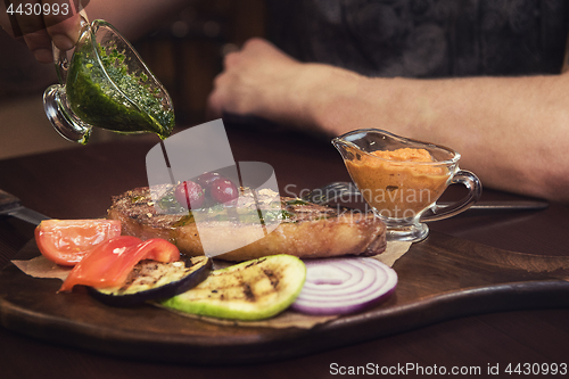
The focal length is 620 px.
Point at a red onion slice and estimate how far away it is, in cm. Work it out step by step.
Position in the image: (344, 286)
Opposite edges: (298, 295), (396, 275)
Span in the image = √((396 − 298)² + (295 − 275)²) = 100 px
Actual span ≈ 5.8 cm
Distance = focal length × actual span ÷ span in the image = 620 × 5.8 ÷ 100 = 36.0 cm
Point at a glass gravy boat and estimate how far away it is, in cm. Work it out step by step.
Position in the image: (404, 180)
Opposite edges: (332, 140), (462, 211)
Span in the image = √((462 − 332)² + (211 − 140)²) = 148 px
Actual span ≈ 10.9 cm
Distance = focal length × actual span ÷ span in the image = 620 × 10.9 ÷ 148 = 45.7 cm
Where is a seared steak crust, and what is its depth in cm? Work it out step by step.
Position in the image: (283, 239)
Opposite edges: (108, 216), (384, 237)
Span in the image = √((384 − 108)² + (237 − 216)²) = 277 px
Actual span ≈ 18.6 cm
Distance = focal length × actual span ÷ span in the image = 620 × 18.6 ÷ 277 = 41.6 cm
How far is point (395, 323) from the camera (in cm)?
33.9
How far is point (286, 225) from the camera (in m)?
0.41
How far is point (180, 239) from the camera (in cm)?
41.9
